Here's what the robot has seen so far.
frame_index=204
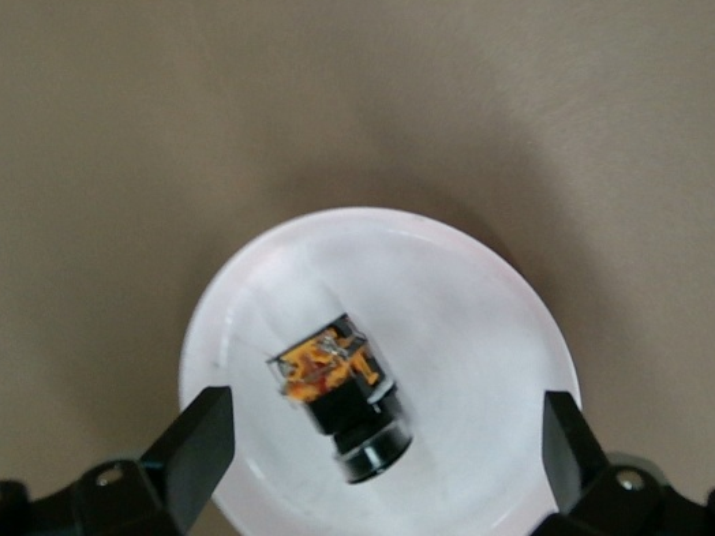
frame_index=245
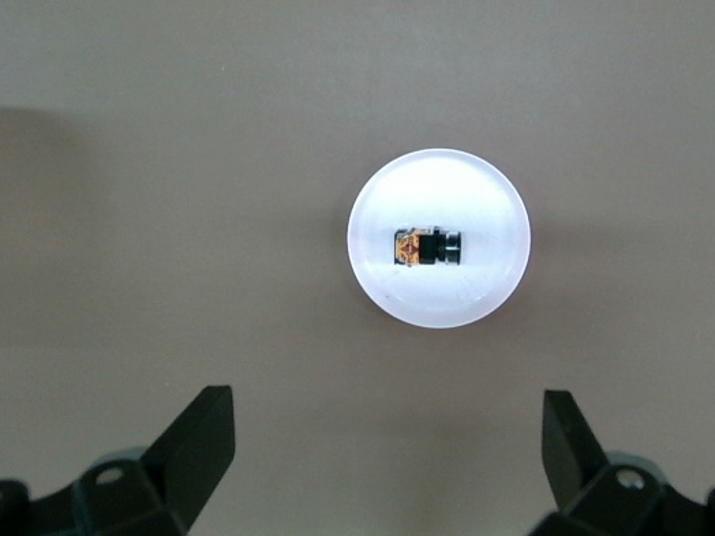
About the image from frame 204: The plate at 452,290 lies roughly 78 mm from the fingertips.
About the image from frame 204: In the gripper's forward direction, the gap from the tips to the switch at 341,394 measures 58 mm.
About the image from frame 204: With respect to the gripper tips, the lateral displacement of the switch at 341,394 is 25 mm to the left.
